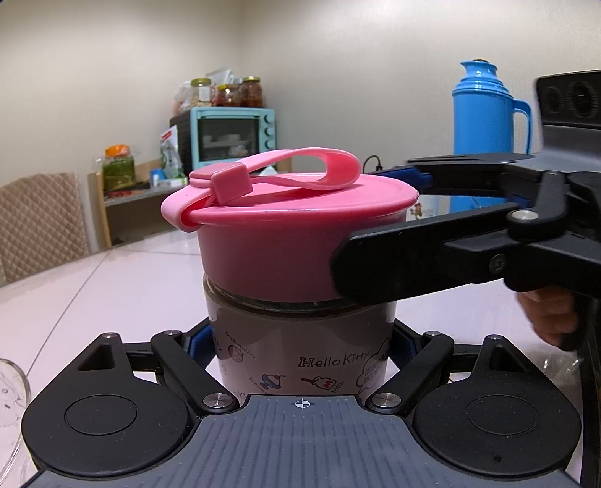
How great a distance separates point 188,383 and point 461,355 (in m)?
0.087

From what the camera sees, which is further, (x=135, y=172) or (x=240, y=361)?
(x=135, y=172)

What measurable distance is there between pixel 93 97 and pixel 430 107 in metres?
1.353

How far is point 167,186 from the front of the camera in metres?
1.007

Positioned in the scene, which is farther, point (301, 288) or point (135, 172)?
point (135, 172)

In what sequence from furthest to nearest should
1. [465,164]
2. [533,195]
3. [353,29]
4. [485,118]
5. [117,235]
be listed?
[117,235]
[353,29]
[485,118]
[465,164]
[533,195]

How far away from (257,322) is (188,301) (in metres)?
0.254

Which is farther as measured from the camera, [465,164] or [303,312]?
[465,164]

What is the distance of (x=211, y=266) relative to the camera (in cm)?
8.4

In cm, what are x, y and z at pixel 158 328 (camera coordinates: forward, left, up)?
(25.1, 14.1, -8.4)

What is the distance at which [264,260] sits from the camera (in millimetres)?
74

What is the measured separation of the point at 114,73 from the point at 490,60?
1482 mm

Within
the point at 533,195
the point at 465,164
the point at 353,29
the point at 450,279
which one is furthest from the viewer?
the point at 353,29

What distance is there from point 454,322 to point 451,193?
0.162m

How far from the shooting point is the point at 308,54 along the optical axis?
3.543 ft

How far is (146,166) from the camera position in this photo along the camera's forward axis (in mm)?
1126

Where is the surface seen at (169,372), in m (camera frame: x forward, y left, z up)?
(0.074, 0.040, -0.038)

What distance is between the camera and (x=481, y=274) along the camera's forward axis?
0.199 feet

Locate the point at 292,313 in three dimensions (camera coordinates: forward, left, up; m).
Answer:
(0.081, 0.002, -0.020)

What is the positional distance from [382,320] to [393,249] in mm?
33

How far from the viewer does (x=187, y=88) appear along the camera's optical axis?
3.422 feet

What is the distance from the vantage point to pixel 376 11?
81.8 cm

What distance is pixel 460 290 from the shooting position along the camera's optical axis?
309 millimetres
